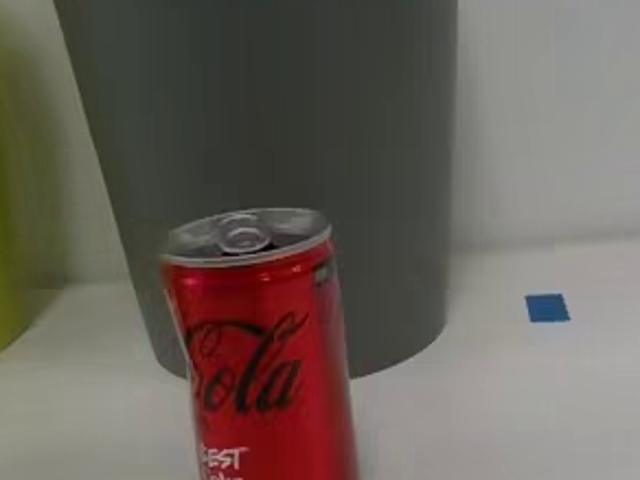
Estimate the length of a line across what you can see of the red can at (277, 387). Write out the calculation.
Actual size ≈ 4.7 cm
Opposite edges: (193, 400), (347, 378)
Size in the image = √((347 - 193)² + (400 - 378)²) = 156 px
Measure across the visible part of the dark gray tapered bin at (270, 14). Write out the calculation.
Actual size ≈ 16.7 cm
Opposite edges: (79, 89), (452, 94)
Size in the image = √((452 - 79)² + (94 - 89)²) = 373 px
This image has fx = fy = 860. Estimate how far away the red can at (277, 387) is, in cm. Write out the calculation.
Distance from the camera = focal length × actual size / size in the image = 860 × 4.7 / 156 = 25.9 cm
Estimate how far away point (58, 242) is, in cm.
58.7
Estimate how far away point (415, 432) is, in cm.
34.3
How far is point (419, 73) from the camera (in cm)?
36.2
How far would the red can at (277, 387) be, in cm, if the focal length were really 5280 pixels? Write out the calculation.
Distance from the camera = focal length × actual size / size in the image = 5280 × 4.7 / 156 = 159.1 cm
